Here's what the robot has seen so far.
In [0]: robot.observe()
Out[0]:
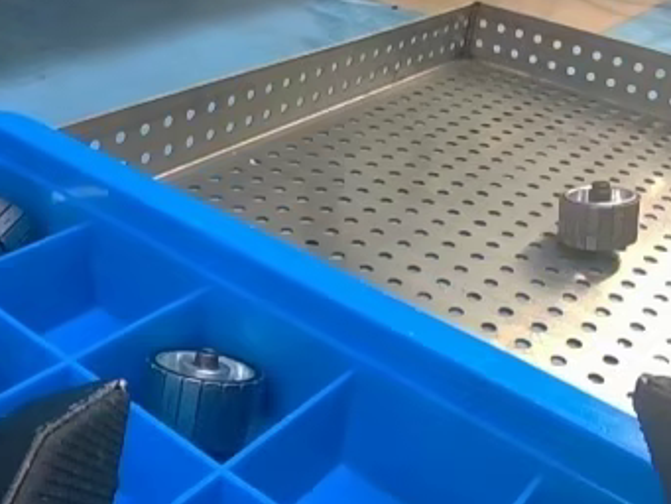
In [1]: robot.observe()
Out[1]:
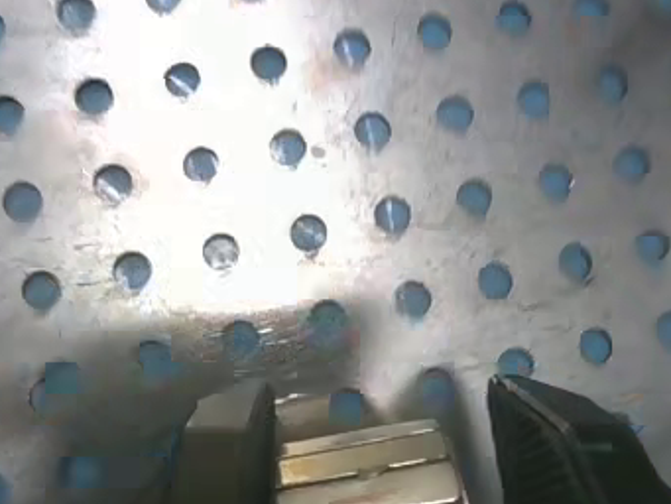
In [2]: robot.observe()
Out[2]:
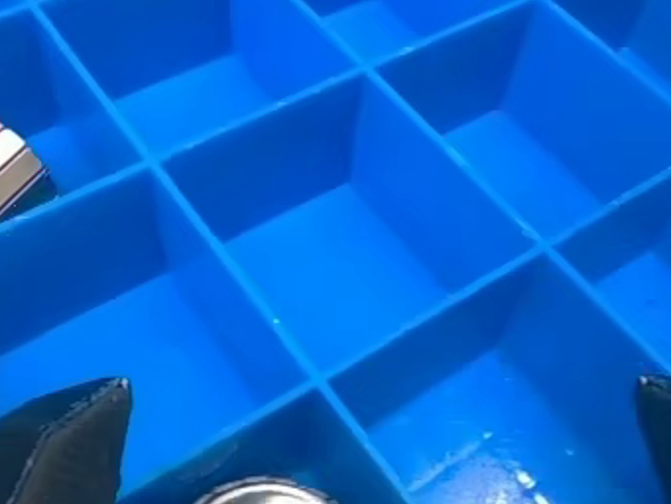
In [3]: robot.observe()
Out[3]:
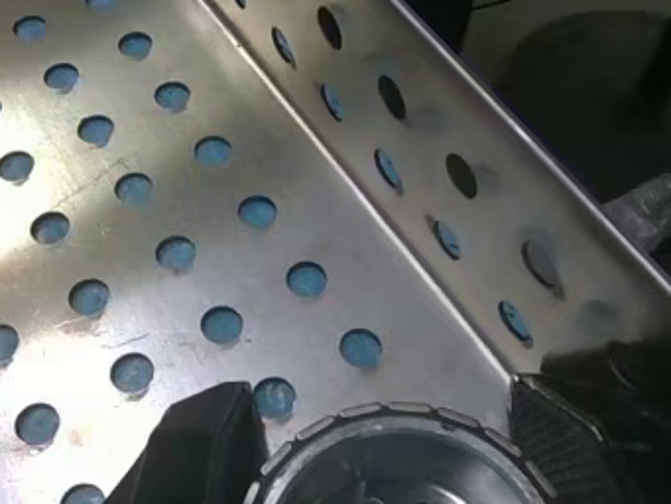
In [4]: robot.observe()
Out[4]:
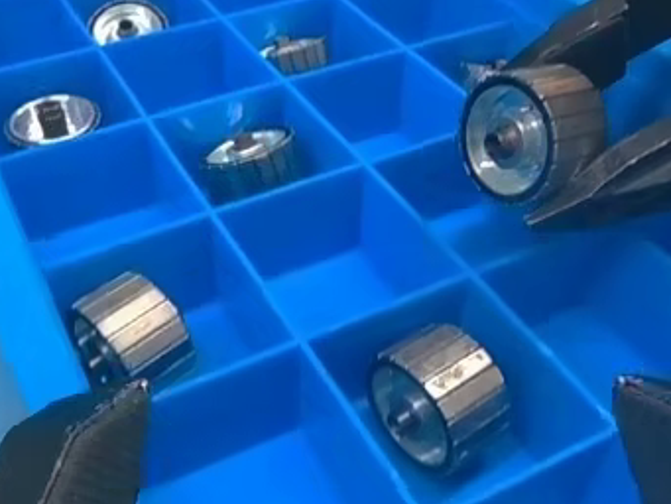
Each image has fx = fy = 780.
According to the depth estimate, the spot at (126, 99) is 28.4 centimetres from the camera.
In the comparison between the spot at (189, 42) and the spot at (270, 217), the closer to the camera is the spot at (270, 217).
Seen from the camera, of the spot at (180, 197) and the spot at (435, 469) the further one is the spot at (180, 197).
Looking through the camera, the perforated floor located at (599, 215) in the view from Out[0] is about 37.2 centimetres away.
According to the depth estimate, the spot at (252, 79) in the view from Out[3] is 16.5 centimetres from the camera.
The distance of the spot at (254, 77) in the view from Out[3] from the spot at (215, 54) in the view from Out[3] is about 1.1 centimetres.
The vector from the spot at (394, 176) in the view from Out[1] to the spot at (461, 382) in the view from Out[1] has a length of 3.7 centimetres.
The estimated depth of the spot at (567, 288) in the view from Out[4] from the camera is 25.1 centimetres.
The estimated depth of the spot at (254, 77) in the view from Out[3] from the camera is 16.5 centimetres.
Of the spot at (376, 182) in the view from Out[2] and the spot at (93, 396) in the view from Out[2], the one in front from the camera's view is the spot at (93, 396) in the view from Out[2].
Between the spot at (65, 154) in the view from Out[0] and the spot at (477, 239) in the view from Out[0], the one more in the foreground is the spot at (65, 154) in the view from Out[0].
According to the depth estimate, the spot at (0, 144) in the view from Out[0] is 28.2 centimetres from the camera.
